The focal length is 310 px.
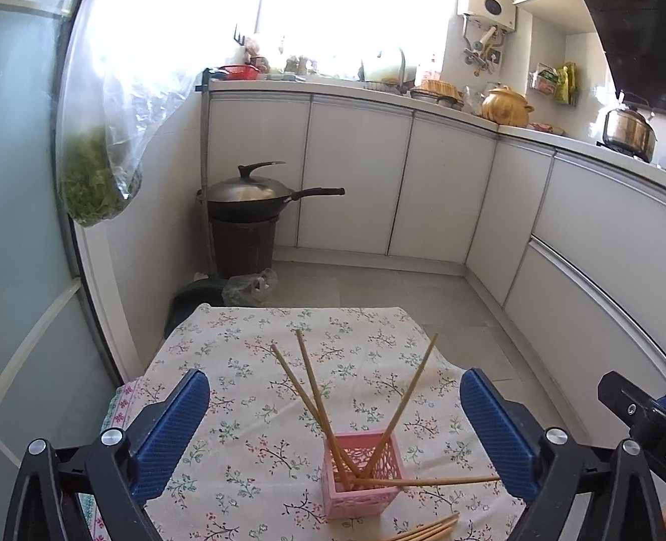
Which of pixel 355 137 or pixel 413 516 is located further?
pixel 355 137

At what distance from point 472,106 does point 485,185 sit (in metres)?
0.482

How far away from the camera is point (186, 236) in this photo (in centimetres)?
103.7

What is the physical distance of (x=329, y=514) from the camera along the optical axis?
26.6 centimetres

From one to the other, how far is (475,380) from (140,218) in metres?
0.820

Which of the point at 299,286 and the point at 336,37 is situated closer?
the point at 299,286

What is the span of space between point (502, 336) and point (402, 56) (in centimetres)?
142.1

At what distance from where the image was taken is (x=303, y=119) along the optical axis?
110.0 centimetres

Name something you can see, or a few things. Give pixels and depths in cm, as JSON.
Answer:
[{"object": "floral tablecloth", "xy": [246, 471], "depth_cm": 32.4}, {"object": "pink lattice holder", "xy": [360, 481], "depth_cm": 26.8}, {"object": "brown bin", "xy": [244, 247], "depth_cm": 104.5}]

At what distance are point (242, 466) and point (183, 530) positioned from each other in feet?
0.406

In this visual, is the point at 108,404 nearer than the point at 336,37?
Yes

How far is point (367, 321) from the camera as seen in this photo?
2.073 feet

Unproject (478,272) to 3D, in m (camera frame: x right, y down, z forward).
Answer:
(0.670, 0.001, 1.314)

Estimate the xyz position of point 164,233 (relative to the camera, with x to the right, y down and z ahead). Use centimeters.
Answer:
(-51.6, -11.8, 84.7)

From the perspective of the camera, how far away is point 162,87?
0.853 ft

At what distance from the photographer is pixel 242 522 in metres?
0.259

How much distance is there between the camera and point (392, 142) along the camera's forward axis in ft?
3.808

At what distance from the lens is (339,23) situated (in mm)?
1378
